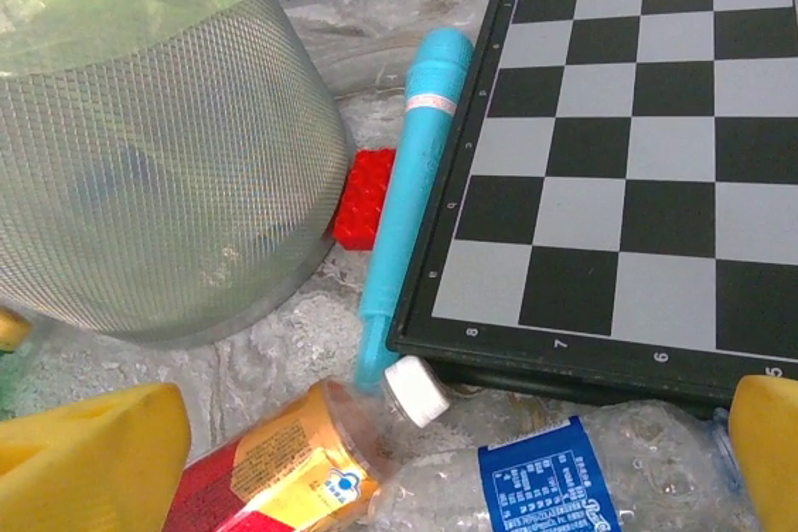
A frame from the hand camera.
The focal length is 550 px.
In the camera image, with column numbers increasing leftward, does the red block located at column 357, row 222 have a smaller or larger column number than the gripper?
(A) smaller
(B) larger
(B) larger
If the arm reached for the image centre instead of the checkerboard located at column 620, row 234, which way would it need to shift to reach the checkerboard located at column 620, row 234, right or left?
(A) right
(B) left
(A) right
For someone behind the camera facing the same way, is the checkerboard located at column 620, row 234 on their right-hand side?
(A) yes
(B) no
(A) yes
